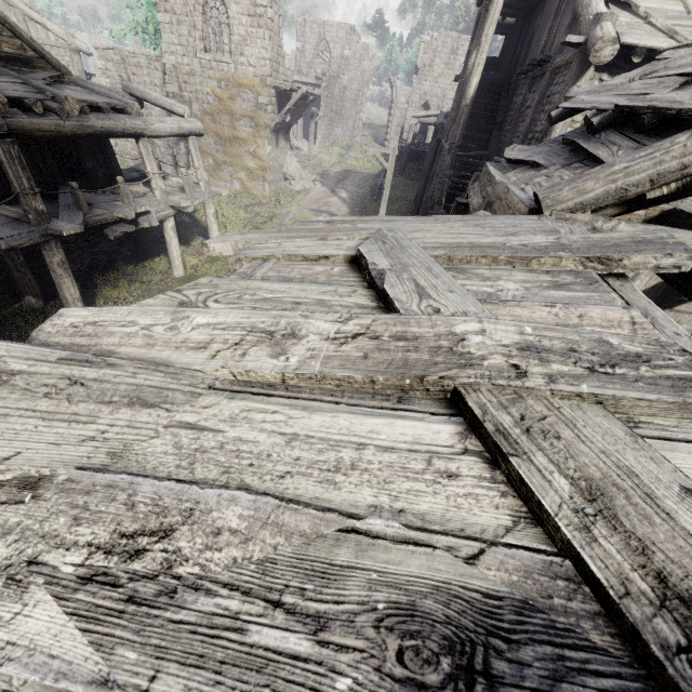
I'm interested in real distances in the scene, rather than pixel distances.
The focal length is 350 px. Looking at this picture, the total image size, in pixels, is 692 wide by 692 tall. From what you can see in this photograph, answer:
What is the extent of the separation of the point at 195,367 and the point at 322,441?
72 cm

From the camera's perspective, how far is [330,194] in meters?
25.1

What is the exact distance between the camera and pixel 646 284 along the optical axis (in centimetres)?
840

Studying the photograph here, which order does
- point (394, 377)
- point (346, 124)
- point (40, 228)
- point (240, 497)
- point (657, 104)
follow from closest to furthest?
point (240, 497) < point (394, 377) < point (657, 104) < point (40, 228) < point (346, 124)

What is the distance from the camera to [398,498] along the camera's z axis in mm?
1057

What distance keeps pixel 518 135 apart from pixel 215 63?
17126 millimetres

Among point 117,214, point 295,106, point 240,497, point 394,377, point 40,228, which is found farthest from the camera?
point 295,106

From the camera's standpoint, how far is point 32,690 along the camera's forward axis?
0.82 metres

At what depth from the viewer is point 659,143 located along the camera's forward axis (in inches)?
132

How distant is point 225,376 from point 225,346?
170mm

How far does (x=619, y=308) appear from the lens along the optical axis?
1.94 metres

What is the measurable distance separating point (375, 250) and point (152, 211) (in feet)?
37.7

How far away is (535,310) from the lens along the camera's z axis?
1.96 metres

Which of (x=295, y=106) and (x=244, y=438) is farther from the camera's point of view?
(x=295, y=106)

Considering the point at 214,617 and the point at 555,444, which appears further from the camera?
the point at 555,444

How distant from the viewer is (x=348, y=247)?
2879 millimetres

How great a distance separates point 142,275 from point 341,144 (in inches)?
1398

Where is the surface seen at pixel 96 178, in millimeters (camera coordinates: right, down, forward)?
(-8464, -5673, 11750)

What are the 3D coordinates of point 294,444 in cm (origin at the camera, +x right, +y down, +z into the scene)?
(-18, 36, 125)

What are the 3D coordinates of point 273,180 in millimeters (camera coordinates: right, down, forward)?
(-4944, -11243, 23438)

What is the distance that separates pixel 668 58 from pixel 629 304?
634 centimetres

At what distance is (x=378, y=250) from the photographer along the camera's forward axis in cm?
258

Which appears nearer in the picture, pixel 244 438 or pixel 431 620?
pixel 431 620
